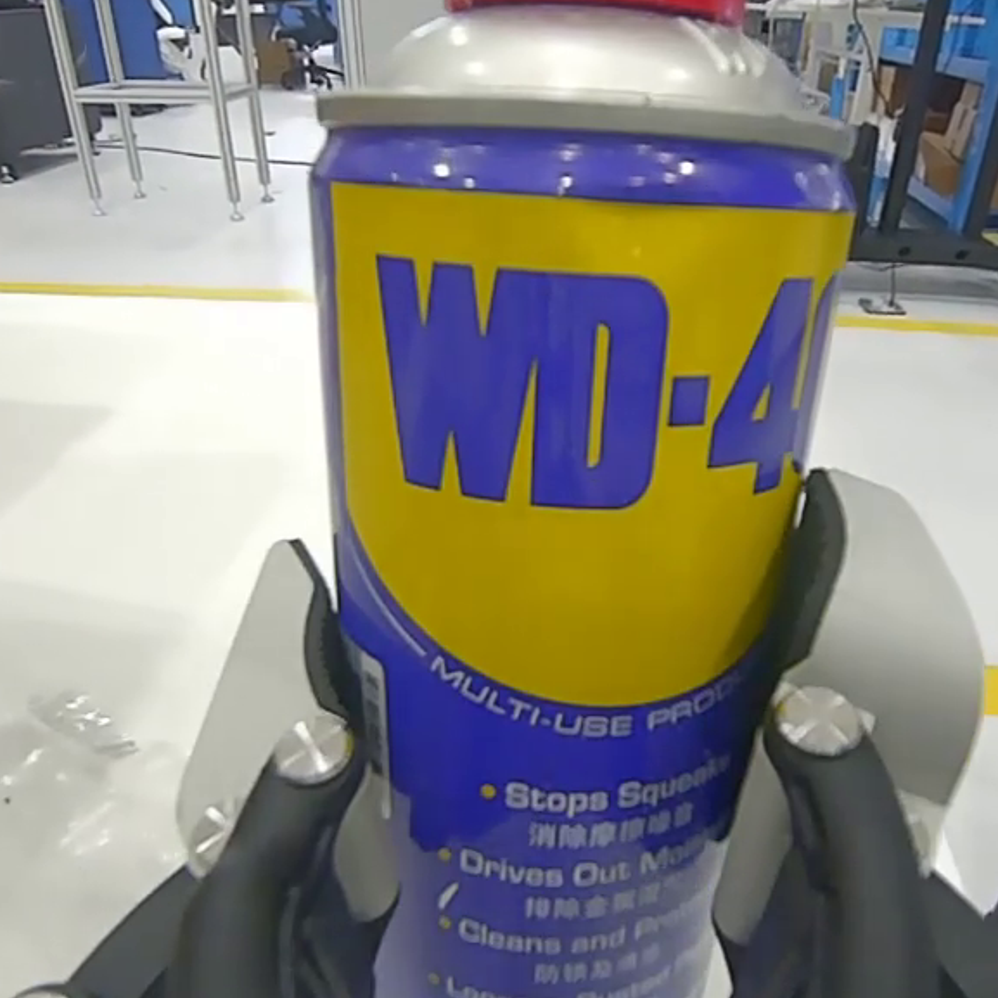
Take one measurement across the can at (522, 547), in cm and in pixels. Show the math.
True span ~ 5.1 cm
Opposite edges: (336, 547), (782, 547)
Span in the image = 782 - 336 = 446 px
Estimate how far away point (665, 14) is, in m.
0.08
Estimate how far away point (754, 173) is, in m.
0.07
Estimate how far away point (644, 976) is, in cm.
10.9
